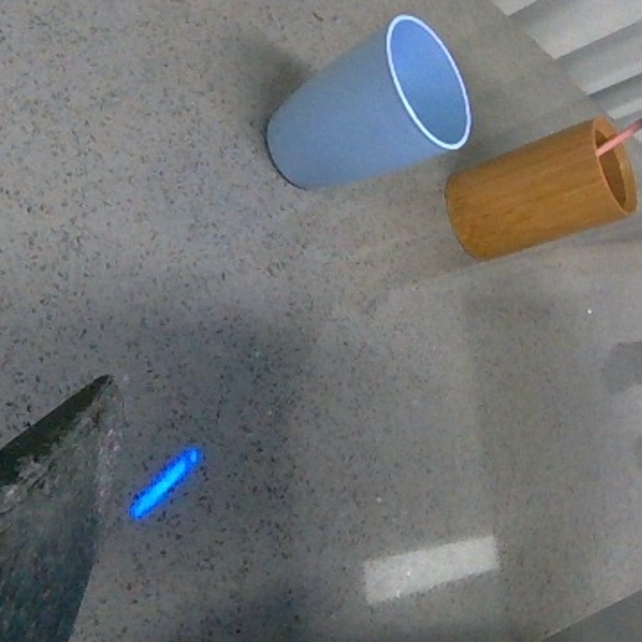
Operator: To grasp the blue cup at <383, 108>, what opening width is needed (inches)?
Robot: 2.6 in wide.
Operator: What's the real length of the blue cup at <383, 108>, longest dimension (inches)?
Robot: It's 4.6 in long.
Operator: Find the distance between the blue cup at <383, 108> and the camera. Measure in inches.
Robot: Looks like 14.2 in.
